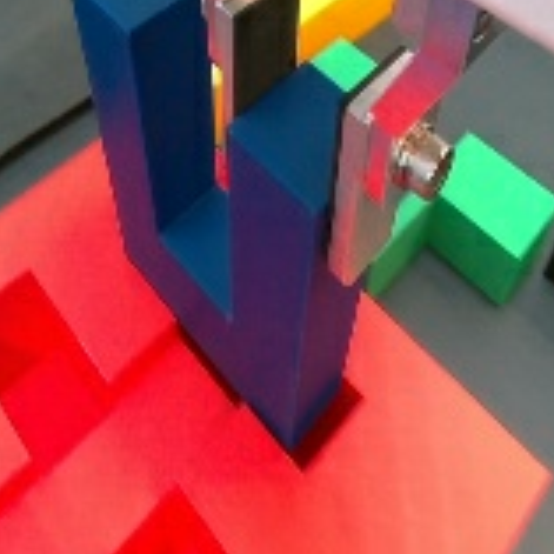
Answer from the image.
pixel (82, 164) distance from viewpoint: 271 mm
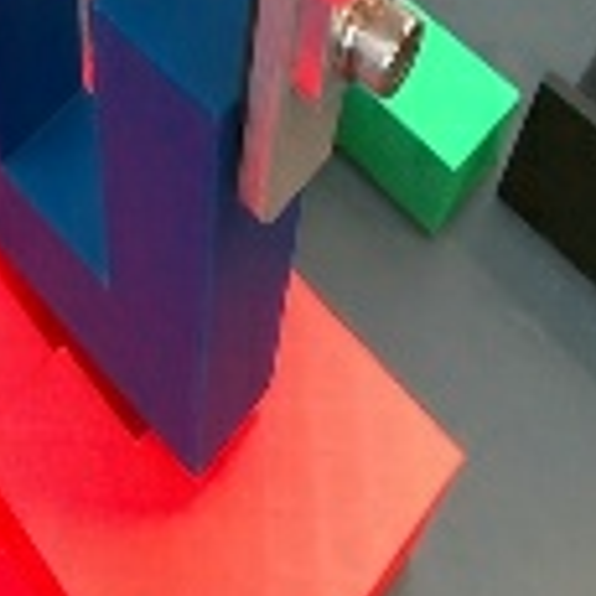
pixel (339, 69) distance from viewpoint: 116 mm
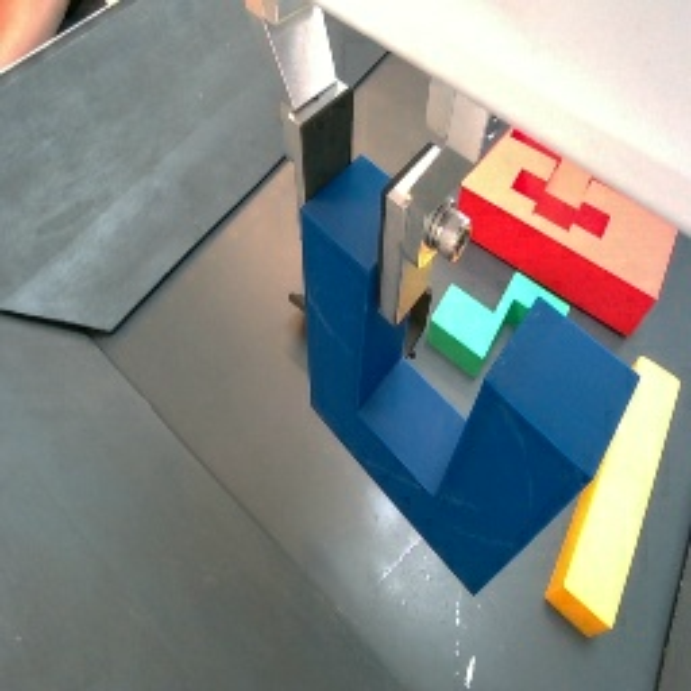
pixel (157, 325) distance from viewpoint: 465 mm
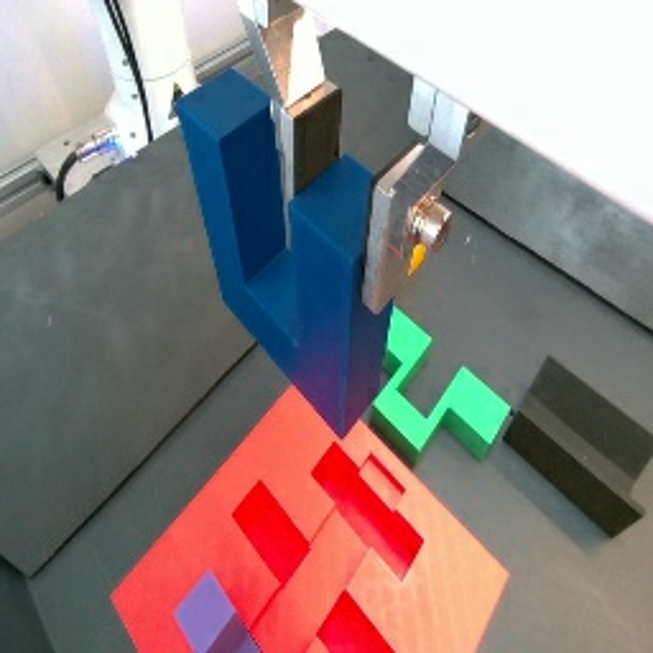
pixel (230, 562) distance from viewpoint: 328 mm
